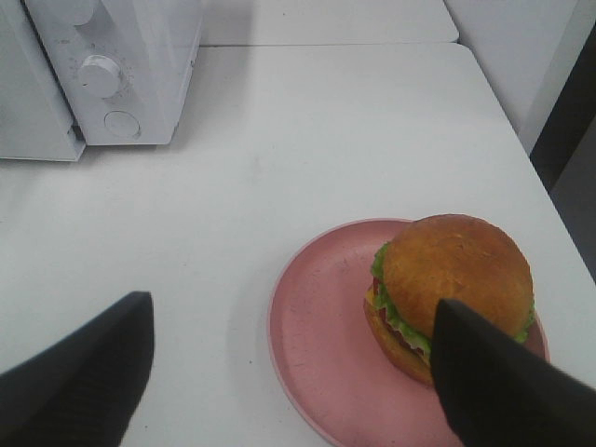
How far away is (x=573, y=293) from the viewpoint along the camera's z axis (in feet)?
1.291

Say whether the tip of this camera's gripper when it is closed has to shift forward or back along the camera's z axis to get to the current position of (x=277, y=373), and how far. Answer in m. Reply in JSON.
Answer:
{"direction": "forward", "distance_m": 0.212}

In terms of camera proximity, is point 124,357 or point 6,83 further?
point 6,83

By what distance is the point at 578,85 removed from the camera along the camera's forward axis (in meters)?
0.522

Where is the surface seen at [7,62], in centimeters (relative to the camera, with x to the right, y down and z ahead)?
(-27.0, -13.4, 43.7)

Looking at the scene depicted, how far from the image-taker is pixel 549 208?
1.502ft

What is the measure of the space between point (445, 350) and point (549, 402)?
1.73 inches

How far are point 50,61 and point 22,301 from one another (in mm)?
220

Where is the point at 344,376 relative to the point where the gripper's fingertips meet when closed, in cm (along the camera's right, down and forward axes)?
(2.8, 8.4, 22.3)

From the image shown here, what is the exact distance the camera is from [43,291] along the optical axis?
0.417 m

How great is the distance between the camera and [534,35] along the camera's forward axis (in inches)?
21.04

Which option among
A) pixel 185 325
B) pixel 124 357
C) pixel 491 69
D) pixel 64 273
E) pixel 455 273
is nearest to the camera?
pixel 124 357

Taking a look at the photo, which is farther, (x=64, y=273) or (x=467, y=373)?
(x=64, y=273)

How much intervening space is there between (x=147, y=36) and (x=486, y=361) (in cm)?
43.6

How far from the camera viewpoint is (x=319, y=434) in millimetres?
303

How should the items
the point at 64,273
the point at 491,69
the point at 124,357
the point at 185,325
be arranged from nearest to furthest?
the point at 124,357 → the point at 185,325 → the point at 64,273 → the point at 491,69

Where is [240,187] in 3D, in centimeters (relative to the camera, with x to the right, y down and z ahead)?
(-6.1, -2.0, 49.2)

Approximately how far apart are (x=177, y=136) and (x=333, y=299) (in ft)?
0.961

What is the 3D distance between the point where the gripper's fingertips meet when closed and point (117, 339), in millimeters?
48

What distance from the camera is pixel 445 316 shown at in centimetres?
11.8

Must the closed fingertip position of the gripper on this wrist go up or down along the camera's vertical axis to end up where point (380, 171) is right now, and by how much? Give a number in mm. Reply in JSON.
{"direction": "up", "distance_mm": 77}

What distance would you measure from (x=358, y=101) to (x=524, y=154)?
0.656 feet

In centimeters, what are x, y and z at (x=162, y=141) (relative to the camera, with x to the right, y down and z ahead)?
(-15.0, -7.3, 51.6)

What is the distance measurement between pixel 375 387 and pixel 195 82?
1.517ft

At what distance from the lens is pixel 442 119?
1.821 feet

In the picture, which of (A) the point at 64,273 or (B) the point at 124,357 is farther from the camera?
(A) the point at 64,273

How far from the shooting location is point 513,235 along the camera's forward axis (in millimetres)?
437
